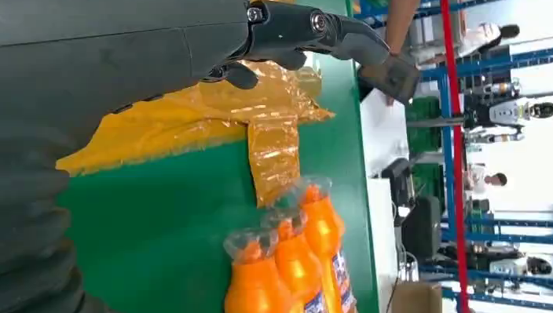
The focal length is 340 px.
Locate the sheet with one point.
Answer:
(271, 153)

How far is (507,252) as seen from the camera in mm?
2777

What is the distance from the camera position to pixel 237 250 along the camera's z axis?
1.219 ft

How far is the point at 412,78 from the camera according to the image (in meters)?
0.723

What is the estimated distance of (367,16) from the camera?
2.132 m

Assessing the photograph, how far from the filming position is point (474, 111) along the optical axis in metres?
2.760

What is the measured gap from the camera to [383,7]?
2103 mm

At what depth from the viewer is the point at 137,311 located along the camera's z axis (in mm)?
306

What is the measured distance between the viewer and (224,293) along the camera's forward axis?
1.293 feet
